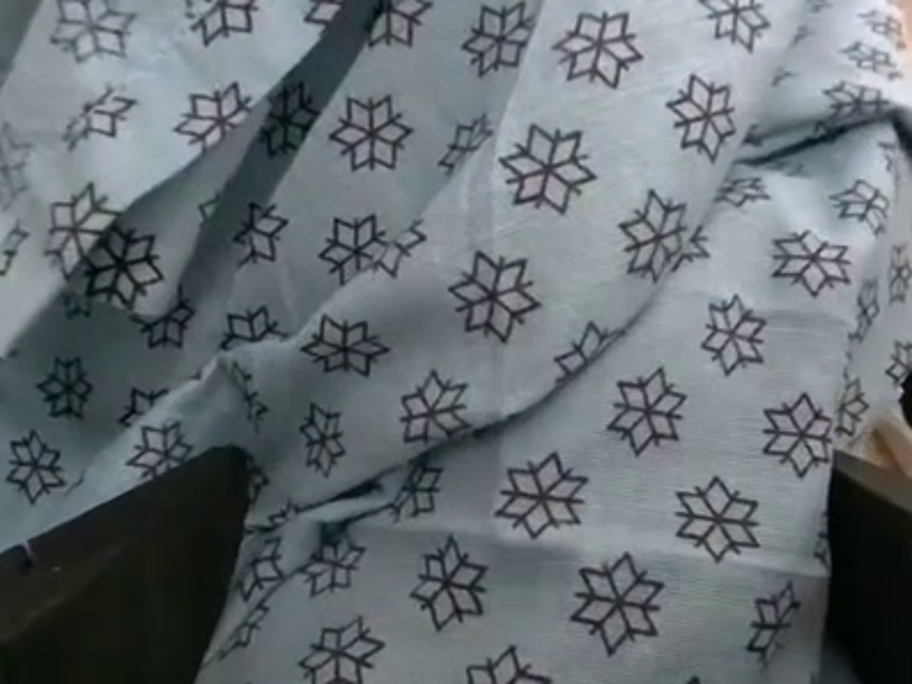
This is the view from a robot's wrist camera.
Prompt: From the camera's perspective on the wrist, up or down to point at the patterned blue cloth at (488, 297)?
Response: Up

